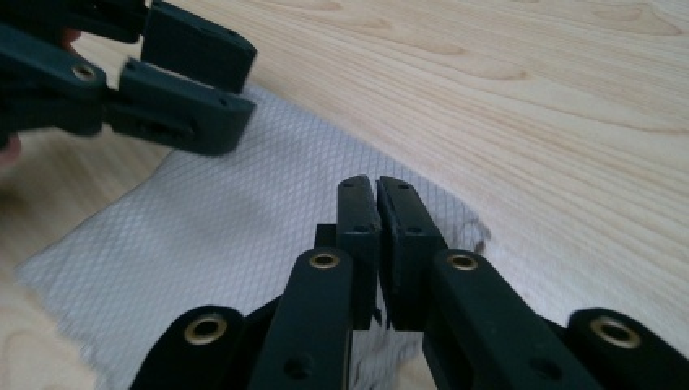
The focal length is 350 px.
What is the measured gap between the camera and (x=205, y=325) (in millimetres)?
60

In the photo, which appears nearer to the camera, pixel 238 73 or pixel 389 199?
pixel 389 199

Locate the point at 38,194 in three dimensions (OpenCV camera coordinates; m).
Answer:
(-0.148, 0.000, 0.170)

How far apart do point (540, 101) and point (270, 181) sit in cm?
12.4

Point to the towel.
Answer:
(228, 220)

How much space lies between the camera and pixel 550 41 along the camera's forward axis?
176mm

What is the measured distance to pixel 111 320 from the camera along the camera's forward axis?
5.15 inches

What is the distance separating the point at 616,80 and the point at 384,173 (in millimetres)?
118

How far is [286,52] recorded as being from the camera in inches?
7.90

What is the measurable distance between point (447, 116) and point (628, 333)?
0.393ft

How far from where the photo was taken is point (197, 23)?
14.1 cm

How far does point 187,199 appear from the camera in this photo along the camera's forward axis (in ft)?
0.489

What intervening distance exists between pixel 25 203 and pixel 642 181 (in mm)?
267

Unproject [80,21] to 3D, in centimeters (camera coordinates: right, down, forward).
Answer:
(-9.8, -6.5, 13.1)

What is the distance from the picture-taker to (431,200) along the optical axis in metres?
0.122

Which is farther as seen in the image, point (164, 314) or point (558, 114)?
point (558, 114)

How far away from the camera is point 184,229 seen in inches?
5.66

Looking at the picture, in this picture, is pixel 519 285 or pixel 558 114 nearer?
pixel 519 285
